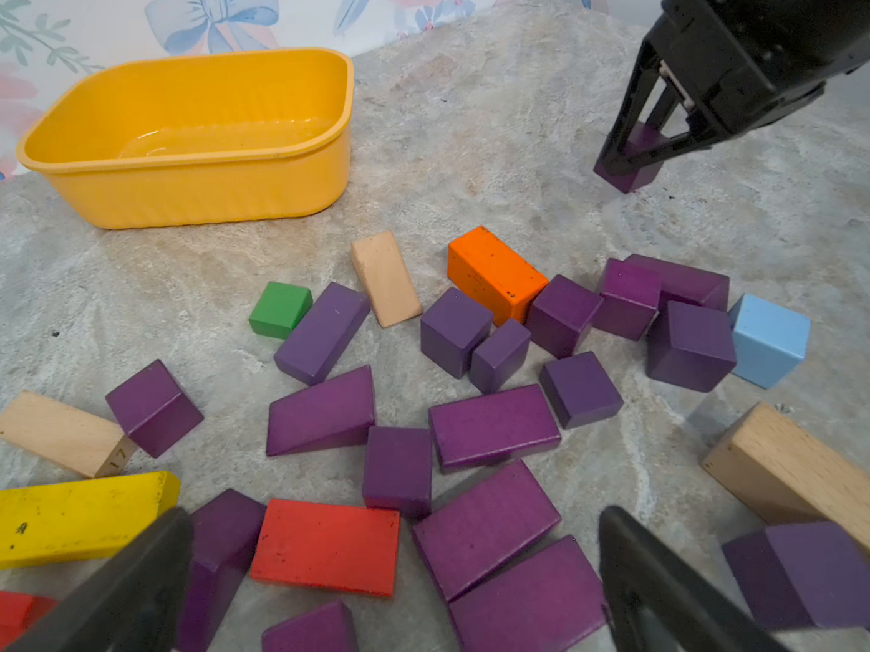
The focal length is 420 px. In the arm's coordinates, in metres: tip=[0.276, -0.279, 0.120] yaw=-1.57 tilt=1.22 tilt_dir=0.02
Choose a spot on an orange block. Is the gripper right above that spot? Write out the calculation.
Orange block: at (497, 281)
Going straight down, the gripper lands at: (414, 604)
Offset right in the image ≈ 0.053 m
Offset up in the image ≈ 0.139 m
Image right, in the arm's axes = (cos(yaw), sin(yaw)) = (cos(-1.57), sin(-1.57)) = (0.001, -1.000)
Image up, in the arm's axes = (-sin(yaw), cos(yaw)) = (1.000, 0.001)
Move = offset right × image right + offset up × image up = 0.053 × (0.001, -1.000) + 0.139 × (1.000, 0.001) = (0.139, -0.053) m
Target = tip + move = (0.276, -0.279) + (0.139, -0.053) = (0.415, -0.332) m
Distance to move = √(0.139² + (-0.053)²) = 0.149 m
Lined up (within 0.02 m)? 0.149 ≥ 0.02, so no
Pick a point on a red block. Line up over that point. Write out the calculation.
Red block: at (325, 546)
Going straight down, the gripper lands at: (414, 604)
Offset right in the image ≈ -0.036 m
Offset up in the image ≈ 0.017 m
Image right, in the arm's axes = (cos(yaw), sin(yaw)) = (cos(-1.57), sin(-1.57)) = (0.001, -1.000)
Image up, in the arm's axes = (-sin(yaw), cos(yaw)) = (1.000, 0.001)
Move = offset right × image right + offset up × image up = -0.036 × (0.001, -1.000) + 0.017 × (1.000, 0.001) = (0.017, 0.036) m
Target = tip + move = (0.276, -0.279) + (0.017, 0.036) = (0.293, -0.243) m
Distance to move = √(0.017² + 0.036²) = 0.040 m
Lined up before moving (within 0.02 m)? 0.040 ≥ 0.02, so no
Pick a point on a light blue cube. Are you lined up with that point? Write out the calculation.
Light blue cube: at (769, 342)
Going straight down, the gripper lands at: (414, 604)
Offset right in the image ≈ 0.181 m
Offset up in the image ≈ 0.094 m
Image right, in the arm's axes = (cos(yaw), sin(yaw)) = (cos(-1.57), sin(-1.57)) = (0.001, -1.000)
Image up, in the arm's axes = (-sin(yaw), cos(yaw)) = (1.000, 0.001)
Move = offset right × image right + offset up × image up = 0.181 × (0.001, -1.000) + 0.094 × (1.000, 0.001) = (0.094, -0.181) m
Target = tip + move = (0.276, -0.279) + (0.094, -0.181) = (0.370, -0.460) m
Distance to move = √(0.094² + (-0.181)²) = 0.204 m
Lined up (within 0.02 m)? 0.204 ≥ 0.02, so no
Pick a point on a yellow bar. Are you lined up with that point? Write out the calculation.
Yellow bar: at (60, 520)
Going straight down, the gripper lands at: (414, 604)
Offset right in the image ≈ -0.159 m
Offset up in the image ≈ 0.029 m
Image right, in the arm's axes = (cos(yaw), sin(yaw)) = (cos(-1.57), sin(-1.57)) = (0.001, -1.000)
Image up, in the arm's axes = (-sin(yaw), cos(yaw)) = (1.000, 0.001)
Move = offset right × image right + offset up × image up = -0.159 × (0.001, -1.000) + 0.029 × (1.000, 0.001) = (0.029, 0.159) m
Target = tip + move = (0.276, -0.279) + (0.029, 0.159) = (0.305, -0.120) m
Distance to move = √(0.029² + 0.159²) = 0.162 m
Lined up (within 0.02 m)? 0.162 ≥ 0.02, so no
